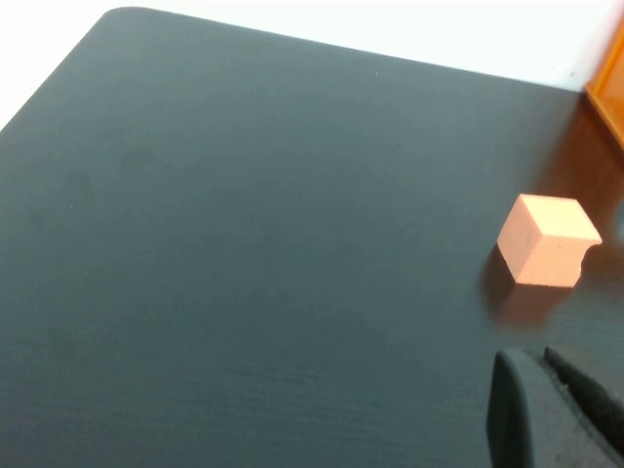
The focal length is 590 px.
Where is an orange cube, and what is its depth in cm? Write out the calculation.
Location: (546, 239)
Endpoints: (498, 236), (592, 246)
Span in the image = √((592 - 498)² + (246 - 236)²) = 95 px
True span ≈ 5.3 cm
Depth = focal length · true span / span in the image = 590 · 5.3 / 95 = 32.9 cm
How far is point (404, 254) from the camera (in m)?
0.34
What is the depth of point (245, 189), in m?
0.36
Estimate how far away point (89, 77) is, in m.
0.44
